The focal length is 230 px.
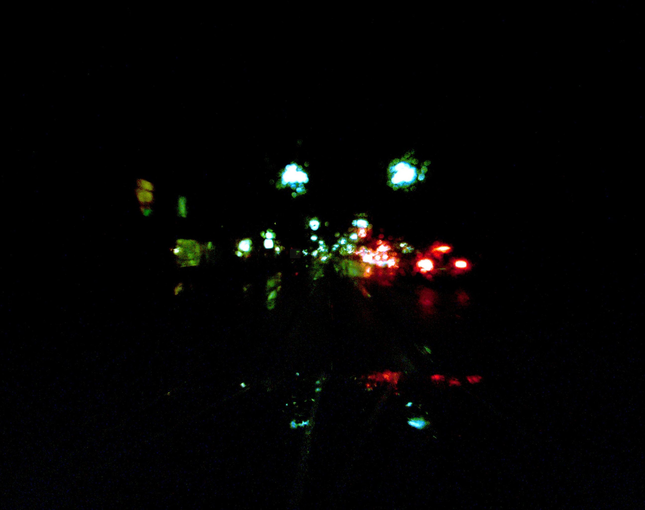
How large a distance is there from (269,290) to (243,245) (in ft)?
77.2

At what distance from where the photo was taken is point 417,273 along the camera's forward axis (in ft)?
39.1

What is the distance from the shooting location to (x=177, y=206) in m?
18.9

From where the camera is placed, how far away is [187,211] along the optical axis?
20.5 meters

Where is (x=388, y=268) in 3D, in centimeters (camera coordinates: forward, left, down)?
(2519, -717, 123)

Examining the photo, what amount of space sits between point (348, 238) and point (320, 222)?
43.4 ft

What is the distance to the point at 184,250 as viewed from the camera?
19.7 meters

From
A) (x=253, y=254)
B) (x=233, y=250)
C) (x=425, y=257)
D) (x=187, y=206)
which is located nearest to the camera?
(x=425, y=257)

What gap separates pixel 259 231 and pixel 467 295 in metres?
37.0

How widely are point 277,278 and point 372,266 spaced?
51.6 ft

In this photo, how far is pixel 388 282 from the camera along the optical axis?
1295 cm

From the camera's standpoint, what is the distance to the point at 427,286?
10.9m

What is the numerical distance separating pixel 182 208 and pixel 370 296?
69.9 ft

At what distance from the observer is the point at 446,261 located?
10.4 metres

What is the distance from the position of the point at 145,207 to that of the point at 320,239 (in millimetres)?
44442

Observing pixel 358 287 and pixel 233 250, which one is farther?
pixel 233 250

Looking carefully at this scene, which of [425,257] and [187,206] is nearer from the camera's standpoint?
[425,257]

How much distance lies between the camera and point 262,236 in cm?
4379

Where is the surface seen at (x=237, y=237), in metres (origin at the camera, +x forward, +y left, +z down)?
(31.16, 11.88, -2.79)

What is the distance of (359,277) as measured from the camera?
1639 cm

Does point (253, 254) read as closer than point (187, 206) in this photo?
No

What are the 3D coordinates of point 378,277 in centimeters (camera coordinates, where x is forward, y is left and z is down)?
(1572, -378, 140)

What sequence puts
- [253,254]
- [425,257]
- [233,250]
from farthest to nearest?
[253,254] > [233,250] > [425,257]
